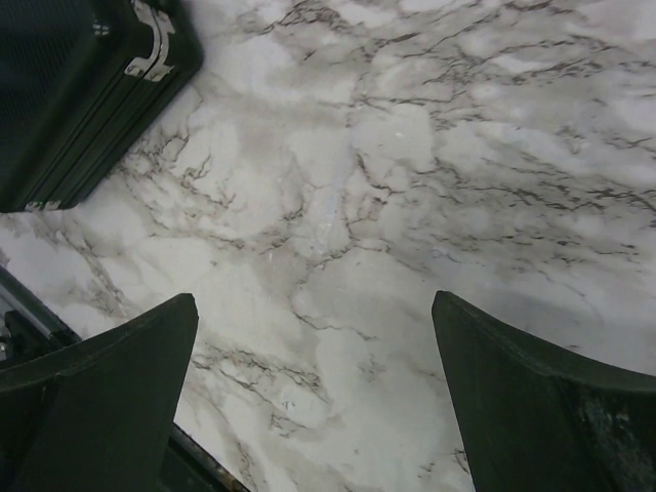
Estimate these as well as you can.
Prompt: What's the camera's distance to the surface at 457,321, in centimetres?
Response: In camera coordinates, the surface at 457,321 has a depth of 11.9 cm.

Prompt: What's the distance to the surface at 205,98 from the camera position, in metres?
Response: In camera coordinates, the surface at 205,98 has a depth of 0.252 m.

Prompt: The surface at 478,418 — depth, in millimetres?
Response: From where the picture was taken, the surface at 478,418 is about 103 mm away.

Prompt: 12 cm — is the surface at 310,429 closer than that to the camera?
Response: no

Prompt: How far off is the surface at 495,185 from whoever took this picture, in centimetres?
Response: Relative to the camera, the surface at 495,185 sits at a depth of 16.8 cm.

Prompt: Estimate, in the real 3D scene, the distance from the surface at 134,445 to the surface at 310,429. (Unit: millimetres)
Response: As the crow flies, the surface at 134,445 to the surface at 310,429 is 162 mm.

